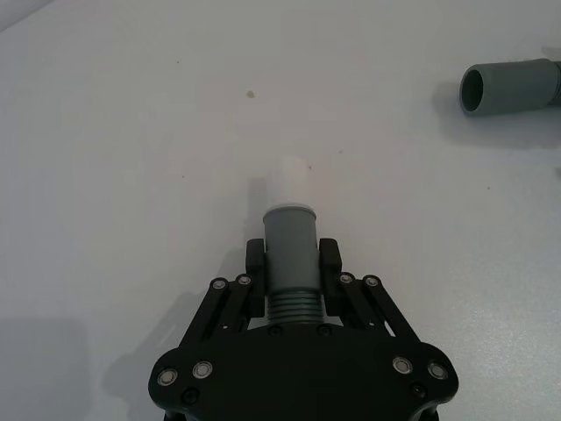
1. Estimate how far the spot at pixel x=174, y=114 lies from the spot at pixel x=510, y=107 in the physical scene. A rough figure will do. Don't use digits.
two hundred eight millimetres
2. Next: the spot at pixel x=372, y=132 or the spot at pixel x=110, y=36, which is closer to the camera?
the spot at pixel x=372, y=132
3. how much deeper in the frame is the spot at pixel x=423, y=74 than the spot at pixel x=55, y=266
A rough figure will do. Don't use digits.
sixty-six millimetres
4. So how far away from us is the spot at pixel x=142, y=159 in this picture? A rough figure will do. Don't use digits.
two hundred fourteen millimetres
5. Tell me how far it is between the spot at pixel x=142, y=159 and the spot at pixel x=423, y=74. A rough figure will do. Don't use digits.
two hundred four millimetres
